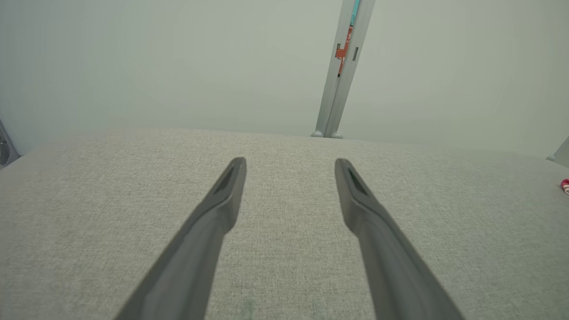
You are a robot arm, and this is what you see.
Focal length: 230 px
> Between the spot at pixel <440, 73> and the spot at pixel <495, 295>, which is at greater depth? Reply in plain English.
Between the spot at pixel <495, 295> and the spot at pixel <440, 73>, the one that lies farther from the camera is the spot at pixel <440, 73>.
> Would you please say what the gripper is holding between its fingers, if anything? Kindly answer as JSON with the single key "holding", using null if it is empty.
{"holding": null}
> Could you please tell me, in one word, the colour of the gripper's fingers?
Grey
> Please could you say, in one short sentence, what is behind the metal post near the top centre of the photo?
A plain, pale wall or panel is behind the post.
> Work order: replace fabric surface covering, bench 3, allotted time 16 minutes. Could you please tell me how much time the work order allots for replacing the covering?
16 minutes
